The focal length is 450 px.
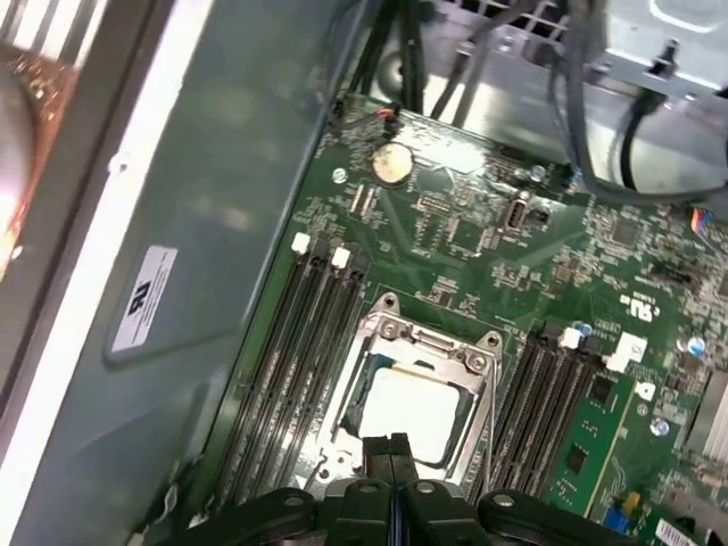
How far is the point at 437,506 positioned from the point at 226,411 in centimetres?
16.0

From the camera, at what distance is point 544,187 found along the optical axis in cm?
22.8

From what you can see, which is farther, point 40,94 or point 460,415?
point 40,94

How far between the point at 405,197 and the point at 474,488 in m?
0.151

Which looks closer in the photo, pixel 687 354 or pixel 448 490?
pixel 448 490

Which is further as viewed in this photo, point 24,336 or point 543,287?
point 543,287

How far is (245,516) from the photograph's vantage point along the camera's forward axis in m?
0.095

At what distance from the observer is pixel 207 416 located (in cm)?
23.1

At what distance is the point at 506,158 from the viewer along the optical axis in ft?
0.749

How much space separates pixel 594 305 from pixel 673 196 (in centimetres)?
6.4

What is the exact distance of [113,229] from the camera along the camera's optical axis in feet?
0.276

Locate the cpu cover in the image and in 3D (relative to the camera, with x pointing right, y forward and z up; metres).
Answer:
[427,341], at (0.032, 0.223, -0.032)

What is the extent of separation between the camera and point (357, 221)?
232mm

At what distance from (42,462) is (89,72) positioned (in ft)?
0.246

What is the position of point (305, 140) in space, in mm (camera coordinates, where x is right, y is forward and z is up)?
(-27, 219, 67)

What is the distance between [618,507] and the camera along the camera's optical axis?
8.68 inches

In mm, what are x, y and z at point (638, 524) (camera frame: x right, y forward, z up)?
(128, 206, -114)

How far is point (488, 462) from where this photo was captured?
22.4 centimetres
